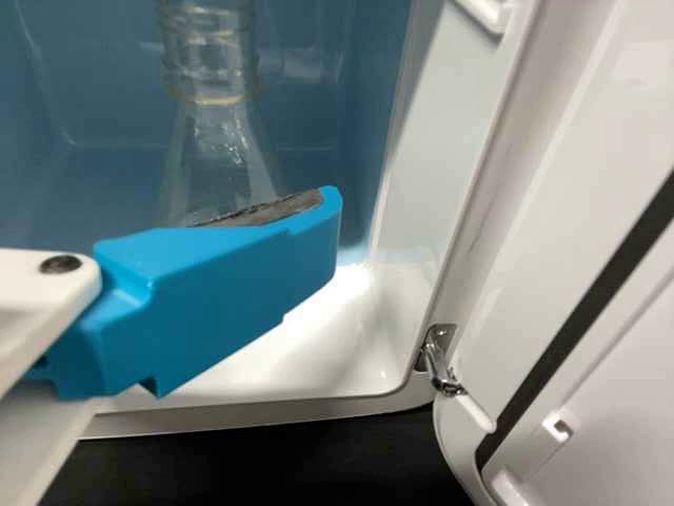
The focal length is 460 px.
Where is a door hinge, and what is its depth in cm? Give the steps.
Pixel: (432, 361)
Edge pixels: (431, 325), (443, 394)
Apparent size = √((443 - 431)² + (394 - 325)²) = 70 px
Real size ≈ 2.7 cm
Distance from the camera = focal length × real size / apparent size = 460 × 2.7 / 70 = 17.7 cm
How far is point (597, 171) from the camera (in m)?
0.11
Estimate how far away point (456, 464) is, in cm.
20.3
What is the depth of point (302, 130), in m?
0.34
